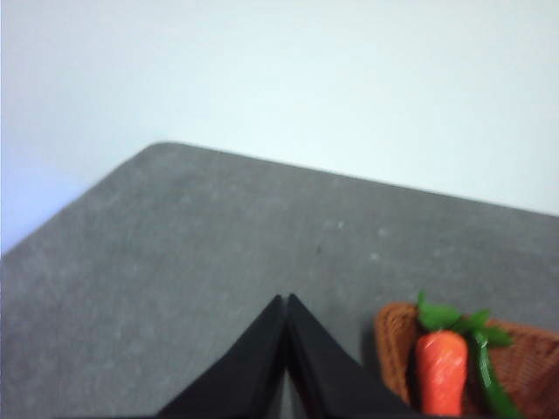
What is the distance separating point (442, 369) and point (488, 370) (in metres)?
0.057

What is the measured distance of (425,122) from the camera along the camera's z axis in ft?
2.413

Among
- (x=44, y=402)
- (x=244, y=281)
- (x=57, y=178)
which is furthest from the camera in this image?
(x=57, y=178)

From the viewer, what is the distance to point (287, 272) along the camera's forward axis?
49.3cm

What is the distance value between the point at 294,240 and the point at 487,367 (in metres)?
0.285

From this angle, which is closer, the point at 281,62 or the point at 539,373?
the point at 539,373

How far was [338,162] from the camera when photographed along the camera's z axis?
0.788 m

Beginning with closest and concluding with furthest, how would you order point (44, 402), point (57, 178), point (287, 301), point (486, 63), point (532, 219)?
point (287, 301)
point (44, 402)
point (486, 63)
point (532, 219)
point (57, 178)

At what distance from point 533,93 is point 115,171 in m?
0.725

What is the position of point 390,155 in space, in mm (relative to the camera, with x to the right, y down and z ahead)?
(195, -104, 772)

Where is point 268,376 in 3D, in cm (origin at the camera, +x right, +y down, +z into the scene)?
(-0.5, 3.5, 8.3)

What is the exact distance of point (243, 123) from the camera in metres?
0.767

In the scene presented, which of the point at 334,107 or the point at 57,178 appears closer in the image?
the point at 334,107

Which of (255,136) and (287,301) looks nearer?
(287,301)

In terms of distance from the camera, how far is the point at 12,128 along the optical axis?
818 mm

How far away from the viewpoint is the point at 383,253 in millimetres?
565

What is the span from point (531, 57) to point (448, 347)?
0.574 metres

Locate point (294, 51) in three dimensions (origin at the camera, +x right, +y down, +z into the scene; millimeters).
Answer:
(7, -276, 699)

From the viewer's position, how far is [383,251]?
0.570 meters

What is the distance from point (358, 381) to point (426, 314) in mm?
310

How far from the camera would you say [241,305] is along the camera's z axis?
1.411 ft

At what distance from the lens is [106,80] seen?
752mm

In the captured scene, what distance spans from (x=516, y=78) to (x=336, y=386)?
2.504 feet
